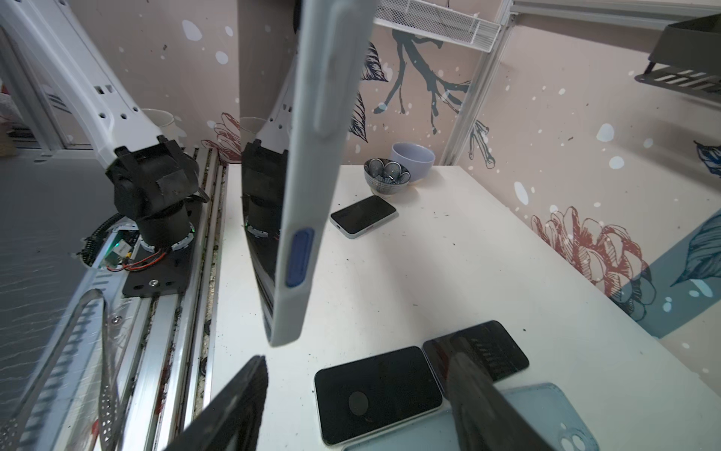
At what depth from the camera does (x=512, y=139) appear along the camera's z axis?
27.51 inches

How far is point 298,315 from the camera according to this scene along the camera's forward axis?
78 mm

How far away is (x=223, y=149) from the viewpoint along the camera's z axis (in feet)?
2.140

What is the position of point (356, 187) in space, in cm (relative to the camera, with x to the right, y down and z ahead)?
(-0.7, -7.9, 63.4)

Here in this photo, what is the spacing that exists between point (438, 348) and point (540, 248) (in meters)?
0.407

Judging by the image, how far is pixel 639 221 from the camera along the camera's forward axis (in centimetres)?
47.6

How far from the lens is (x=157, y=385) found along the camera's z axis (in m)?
0.269

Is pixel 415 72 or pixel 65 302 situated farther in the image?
pixel 415 72

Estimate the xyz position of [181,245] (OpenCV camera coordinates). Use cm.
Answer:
(-27.1, 3.5, 38.6)

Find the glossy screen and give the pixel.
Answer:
(261, 234)

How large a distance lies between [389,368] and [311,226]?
0.318 metres

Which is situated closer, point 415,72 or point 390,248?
point 390,248

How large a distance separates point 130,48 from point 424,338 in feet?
2.383

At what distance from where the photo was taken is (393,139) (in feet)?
2.603

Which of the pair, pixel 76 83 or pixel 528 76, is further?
pixel 528 76

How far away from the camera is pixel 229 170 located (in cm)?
58.7

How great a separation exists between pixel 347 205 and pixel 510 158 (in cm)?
48.3

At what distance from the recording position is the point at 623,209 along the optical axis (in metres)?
0.496
